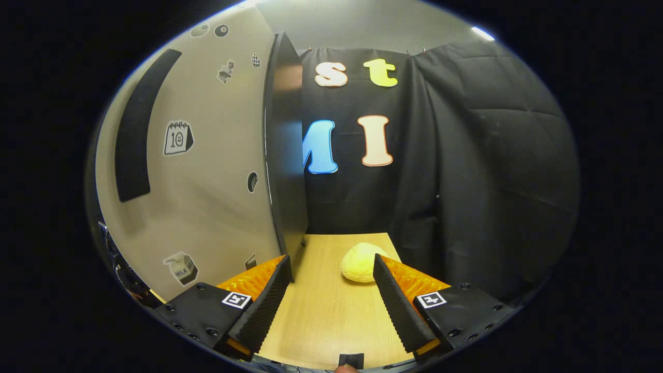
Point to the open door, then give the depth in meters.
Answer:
[206, 155], 0.166 meters

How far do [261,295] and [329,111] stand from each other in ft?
2.757

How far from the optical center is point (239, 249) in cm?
23.1

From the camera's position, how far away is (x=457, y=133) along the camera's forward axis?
22.56 inches

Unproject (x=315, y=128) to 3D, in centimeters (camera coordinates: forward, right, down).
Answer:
(73.8, -8.1, -33.5)

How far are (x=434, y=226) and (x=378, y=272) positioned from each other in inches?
32.96

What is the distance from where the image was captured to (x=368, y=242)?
69.8 centimetres

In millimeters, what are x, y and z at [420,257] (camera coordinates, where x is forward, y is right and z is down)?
(804, 520, 450)

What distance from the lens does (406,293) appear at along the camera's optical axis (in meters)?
0.075

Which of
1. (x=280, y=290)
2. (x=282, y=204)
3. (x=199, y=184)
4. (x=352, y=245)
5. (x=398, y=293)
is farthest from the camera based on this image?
(x=352, y=245)

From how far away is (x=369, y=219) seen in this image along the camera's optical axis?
2.701 feet

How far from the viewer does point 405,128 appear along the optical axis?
0.743 m

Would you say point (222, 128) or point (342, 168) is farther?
point (342, 168)

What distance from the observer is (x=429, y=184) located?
29.04 inches

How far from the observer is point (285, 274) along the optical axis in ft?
0.398

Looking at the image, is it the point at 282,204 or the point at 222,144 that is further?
the point at 282,204

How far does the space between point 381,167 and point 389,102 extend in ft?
1.335

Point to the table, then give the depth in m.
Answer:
[326, 305], 0.344 m

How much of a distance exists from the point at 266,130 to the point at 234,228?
24.0 centimetres
